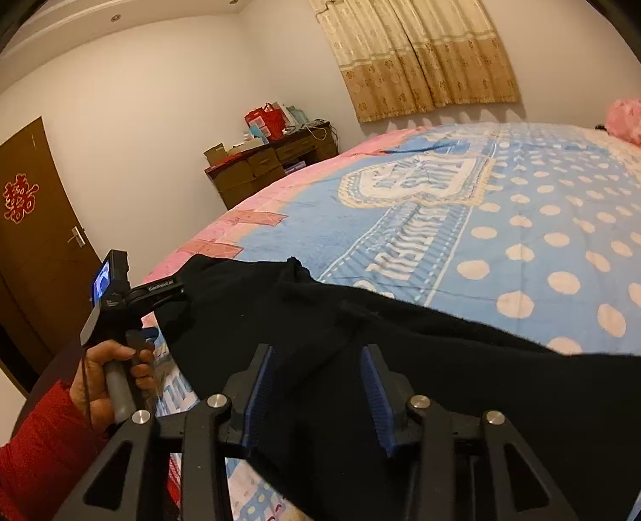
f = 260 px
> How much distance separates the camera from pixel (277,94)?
2.49 meters
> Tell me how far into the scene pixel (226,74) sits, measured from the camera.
2.04 meters
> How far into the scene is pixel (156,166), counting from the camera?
1.73 meters
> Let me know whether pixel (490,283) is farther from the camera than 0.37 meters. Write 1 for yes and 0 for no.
0
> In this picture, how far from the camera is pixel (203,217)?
2.09 meters
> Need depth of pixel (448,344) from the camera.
0.14 meters
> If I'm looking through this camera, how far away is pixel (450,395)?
0.11 meters
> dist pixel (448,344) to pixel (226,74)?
2.91 meters
